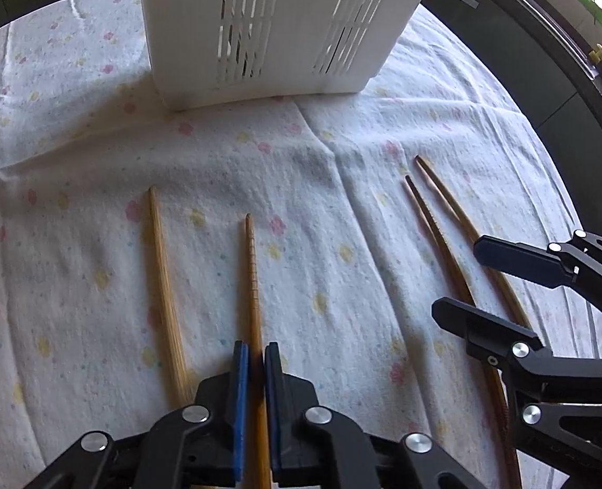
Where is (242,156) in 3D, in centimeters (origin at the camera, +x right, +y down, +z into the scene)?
(-2.8, -4.5, 15.7)

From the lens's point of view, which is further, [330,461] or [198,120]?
[198,120]

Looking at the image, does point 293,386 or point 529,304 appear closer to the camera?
point 293,386

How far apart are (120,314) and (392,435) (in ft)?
0.445

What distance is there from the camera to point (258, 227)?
0.146 m

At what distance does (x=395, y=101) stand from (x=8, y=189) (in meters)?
0.249

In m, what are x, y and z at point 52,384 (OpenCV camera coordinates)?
(-0.104, 0.058, 0.096)

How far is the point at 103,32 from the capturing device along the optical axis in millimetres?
175

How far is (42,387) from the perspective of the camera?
9.4 centimetres

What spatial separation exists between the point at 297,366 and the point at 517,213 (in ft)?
0.666

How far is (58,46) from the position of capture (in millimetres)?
161

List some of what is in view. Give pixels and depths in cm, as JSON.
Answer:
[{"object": "darker chopstick", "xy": [254, 298], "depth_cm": 13.3}]

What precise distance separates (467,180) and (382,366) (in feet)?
0.468

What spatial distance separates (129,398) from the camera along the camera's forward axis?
0.346 feet

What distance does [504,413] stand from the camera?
0.144m

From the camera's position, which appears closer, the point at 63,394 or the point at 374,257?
the point at 63,394

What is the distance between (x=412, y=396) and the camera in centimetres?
13.8

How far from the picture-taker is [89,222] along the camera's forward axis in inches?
4.94
